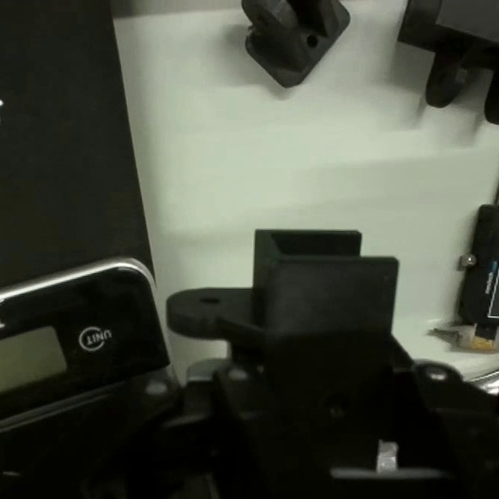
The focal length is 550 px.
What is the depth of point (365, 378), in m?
0.138
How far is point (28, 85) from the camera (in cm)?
20.4
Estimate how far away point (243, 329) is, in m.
0.146
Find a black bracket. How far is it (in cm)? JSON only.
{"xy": [297, 27], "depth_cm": 21.6}
